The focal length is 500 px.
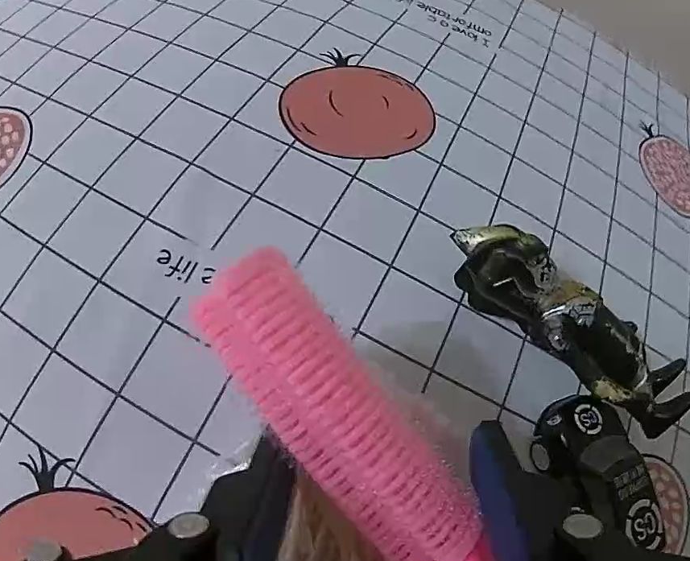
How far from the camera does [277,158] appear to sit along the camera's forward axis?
0.194 meters

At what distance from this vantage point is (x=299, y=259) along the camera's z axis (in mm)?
176

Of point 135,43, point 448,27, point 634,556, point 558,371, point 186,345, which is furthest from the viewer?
point 448,27

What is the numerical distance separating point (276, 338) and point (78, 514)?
9.4 cm

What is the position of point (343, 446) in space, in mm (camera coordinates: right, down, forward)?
(-1, 34, 99)

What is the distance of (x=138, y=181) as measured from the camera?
178 millimetres

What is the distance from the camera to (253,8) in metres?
0.237

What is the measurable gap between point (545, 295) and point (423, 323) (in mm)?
44

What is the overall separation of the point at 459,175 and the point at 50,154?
0.578 ft

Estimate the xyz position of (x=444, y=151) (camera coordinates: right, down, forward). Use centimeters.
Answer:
(4.4, -5.8, 21.3)

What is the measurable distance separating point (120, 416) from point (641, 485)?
17.0cm

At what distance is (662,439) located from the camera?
17.1cm

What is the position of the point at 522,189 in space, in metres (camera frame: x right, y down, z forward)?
(0.080, -0.042, 0.213)

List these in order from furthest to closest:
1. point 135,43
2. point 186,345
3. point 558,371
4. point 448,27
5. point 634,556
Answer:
1. point 448,27
2. point 135,43
3. point 558,371
4. point 186,345
5. point 634,556

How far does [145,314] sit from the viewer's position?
0.157 meters

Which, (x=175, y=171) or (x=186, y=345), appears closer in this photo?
(x=186, y=345)

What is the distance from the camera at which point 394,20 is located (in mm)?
253

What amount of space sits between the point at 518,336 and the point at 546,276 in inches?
1.26

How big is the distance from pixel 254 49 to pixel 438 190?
0.376 ft

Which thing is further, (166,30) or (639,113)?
(639,113)

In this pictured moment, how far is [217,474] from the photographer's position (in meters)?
0.139

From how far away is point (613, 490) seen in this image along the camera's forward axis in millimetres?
130
